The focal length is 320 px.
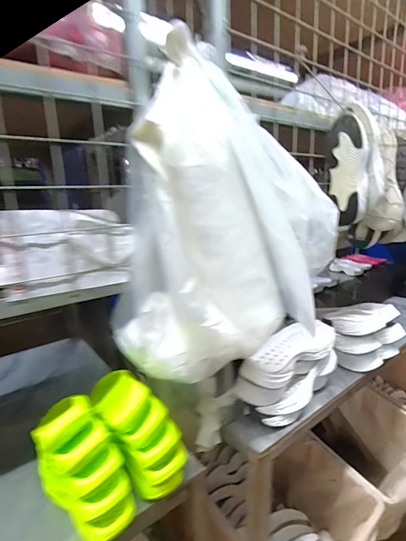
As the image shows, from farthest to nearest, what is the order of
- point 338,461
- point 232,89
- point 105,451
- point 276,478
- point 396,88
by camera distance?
point 276,478 > point 338,461 > point 396,88 > point 232,89 > point 105,451

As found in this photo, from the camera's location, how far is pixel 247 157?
55.8 cm

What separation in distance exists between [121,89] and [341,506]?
4.473 ft

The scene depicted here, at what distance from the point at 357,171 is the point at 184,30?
47.0 cm

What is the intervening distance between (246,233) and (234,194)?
7.2 centimetres

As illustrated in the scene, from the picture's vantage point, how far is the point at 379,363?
0.921 m

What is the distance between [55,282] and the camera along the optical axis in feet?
1.622

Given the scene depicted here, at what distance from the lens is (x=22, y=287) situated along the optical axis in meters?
0.467

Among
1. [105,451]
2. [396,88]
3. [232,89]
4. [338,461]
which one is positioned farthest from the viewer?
[338,461]

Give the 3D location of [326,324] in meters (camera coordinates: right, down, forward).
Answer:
(0.328, 0.143, 0.849)

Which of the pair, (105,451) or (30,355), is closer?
(105,451)

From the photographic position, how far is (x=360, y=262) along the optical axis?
85.88 inches

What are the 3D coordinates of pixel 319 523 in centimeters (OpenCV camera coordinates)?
(42.5, 92.1, 116.3)

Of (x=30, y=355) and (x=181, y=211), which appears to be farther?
(x=30, y=355)

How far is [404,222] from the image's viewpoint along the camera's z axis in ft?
3.016

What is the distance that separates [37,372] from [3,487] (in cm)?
47.7

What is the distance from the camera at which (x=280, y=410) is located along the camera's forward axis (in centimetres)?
70.5

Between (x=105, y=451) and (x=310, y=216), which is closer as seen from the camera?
(x=105, y=451)

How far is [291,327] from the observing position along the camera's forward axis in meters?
0.852

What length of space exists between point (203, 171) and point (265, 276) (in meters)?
0.224

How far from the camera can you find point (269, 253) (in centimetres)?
60.1

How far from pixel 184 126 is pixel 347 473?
3.981 feet

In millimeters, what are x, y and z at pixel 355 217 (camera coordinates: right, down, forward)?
(366, -126, 765)
